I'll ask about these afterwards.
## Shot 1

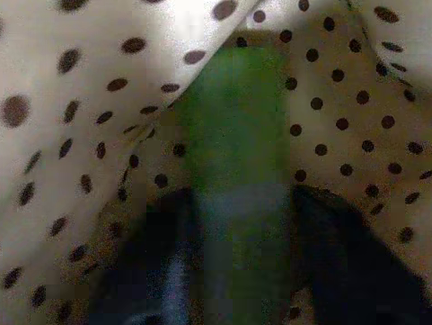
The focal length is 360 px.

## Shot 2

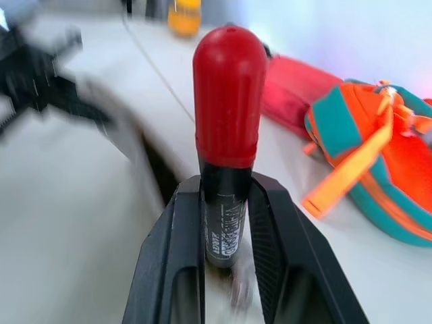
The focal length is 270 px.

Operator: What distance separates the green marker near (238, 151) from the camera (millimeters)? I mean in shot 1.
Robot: 87 millimetres
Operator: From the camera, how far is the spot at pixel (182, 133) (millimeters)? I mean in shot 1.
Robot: 94 millimetres
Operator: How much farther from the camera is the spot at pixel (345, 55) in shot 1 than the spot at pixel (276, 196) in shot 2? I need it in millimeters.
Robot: 22 millimetres
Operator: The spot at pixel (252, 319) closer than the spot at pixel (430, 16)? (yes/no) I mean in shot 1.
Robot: No
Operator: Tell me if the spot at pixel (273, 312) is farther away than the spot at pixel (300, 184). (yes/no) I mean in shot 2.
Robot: No
